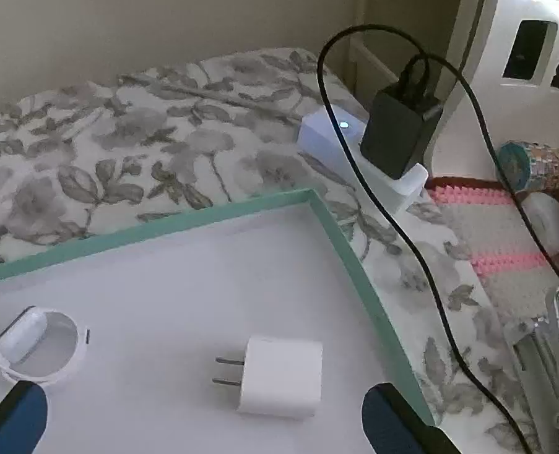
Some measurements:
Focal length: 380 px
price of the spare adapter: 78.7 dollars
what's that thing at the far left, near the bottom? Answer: it's a white ring-shaped object with a chunky white piece attached to it.
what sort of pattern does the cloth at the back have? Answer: it has a grey floral pattern on a lighter background.
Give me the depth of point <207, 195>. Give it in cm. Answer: 29.9 centimeters.
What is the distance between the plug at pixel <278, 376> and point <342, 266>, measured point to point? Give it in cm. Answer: 9.8 centimeters.
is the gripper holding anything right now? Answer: no, nothing is between the two dark fingertips at the bottom of the photo.
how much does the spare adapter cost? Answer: 78.7 dollars
